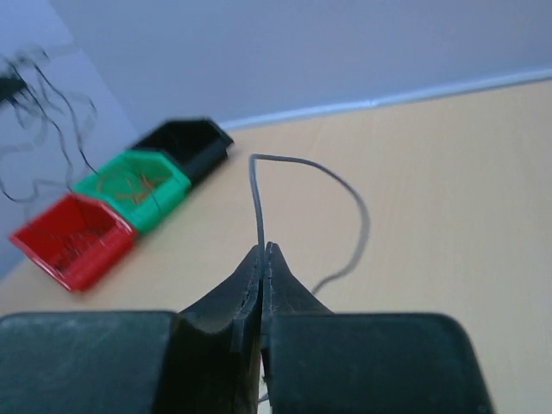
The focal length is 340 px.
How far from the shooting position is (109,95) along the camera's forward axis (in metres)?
0.862

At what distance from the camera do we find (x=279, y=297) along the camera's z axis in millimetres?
87

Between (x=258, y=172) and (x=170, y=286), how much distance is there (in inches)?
9.33

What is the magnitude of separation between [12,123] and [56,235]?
10.94 inches

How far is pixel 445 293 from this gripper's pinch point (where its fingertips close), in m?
0.222

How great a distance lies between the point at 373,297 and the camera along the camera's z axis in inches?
12.68

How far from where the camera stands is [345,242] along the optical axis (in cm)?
38.6

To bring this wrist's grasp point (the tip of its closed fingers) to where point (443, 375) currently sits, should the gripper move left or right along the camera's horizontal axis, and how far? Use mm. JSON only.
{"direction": "right", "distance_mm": 20}

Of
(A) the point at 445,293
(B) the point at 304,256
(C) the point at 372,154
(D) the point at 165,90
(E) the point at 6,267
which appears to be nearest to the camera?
(A) the point at 445,293

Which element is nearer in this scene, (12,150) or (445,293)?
(445,293)

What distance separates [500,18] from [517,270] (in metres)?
0.405

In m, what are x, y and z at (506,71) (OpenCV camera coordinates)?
(0.363, -0.220, 0.534)

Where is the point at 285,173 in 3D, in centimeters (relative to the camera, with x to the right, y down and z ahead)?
(1.3, -5.7, 54.1)

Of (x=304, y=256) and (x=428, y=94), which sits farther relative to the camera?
(x=428, y=94)

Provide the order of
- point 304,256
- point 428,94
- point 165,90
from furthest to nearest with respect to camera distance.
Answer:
point 165,90, point 428,94, point 304,256

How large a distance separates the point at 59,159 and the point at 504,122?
840 mm

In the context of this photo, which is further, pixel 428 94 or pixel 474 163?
pixel 428 94

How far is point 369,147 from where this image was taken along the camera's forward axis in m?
0.517

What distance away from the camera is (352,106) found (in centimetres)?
65.3

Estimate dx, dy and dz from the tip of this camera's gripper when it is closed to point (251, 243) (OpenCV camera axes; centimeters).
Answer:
(-2.9, 2.5, 29.4)

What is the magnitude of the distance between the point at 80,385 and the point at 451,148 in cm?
49.4

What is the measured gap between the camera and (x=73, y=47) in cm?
78.1

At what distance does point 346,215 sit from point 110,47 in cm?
69.0

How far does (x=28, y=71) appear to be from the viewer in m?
0.698

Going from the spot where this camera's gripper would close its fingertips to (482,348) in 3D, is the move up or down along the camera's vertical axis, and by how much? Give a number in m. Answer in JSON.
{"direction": "down", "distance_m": 0.087}

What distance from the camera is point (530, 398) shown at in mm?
224

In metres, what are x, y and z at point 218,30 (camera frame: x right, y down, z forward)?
(-0.114, -0.346, 0.654)
